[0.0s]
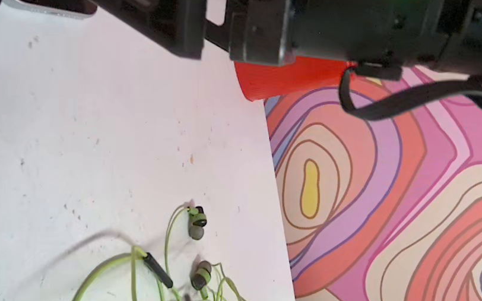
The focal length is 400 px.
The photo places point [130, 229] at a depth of 24 centimeters.
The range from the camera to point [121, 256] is 23 centimeters.
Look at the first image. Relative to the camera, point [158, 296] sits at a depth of 27 centimeters.
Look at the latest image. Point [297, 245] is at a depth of 71 centimeters.
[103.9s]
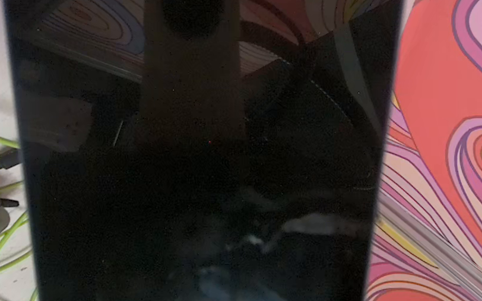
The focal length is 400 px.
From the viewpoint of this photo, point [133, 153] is 7 centimeters away.
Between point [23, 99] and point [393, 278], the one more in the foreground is point [23, 99].
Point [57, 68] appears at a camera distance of 7 centimeters.
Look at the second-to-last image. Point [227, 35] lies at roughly 15 centimeters from the camera.
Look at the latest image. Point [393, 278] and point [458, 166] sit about 24 centimeters from each other.
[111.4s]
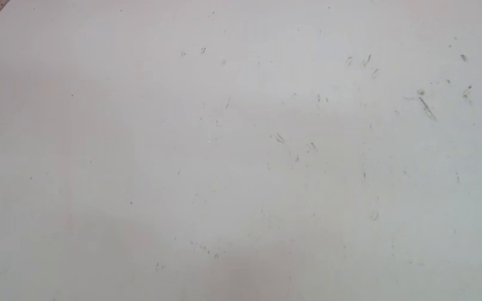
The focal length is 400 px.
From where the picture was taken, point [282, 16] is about 29 centimeters away.
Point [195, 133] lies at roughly 22 centimeters from the camera.
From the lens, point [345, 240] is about 19 centimeters away.
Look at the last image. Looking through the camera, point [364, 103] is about 24 centimeters away.
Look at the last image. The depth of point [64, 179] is 20 centimeters.
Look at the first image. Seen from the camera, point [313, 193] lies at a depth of 70 centimeters.
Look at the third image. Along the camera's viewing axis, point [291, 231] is 19 centimeters out.
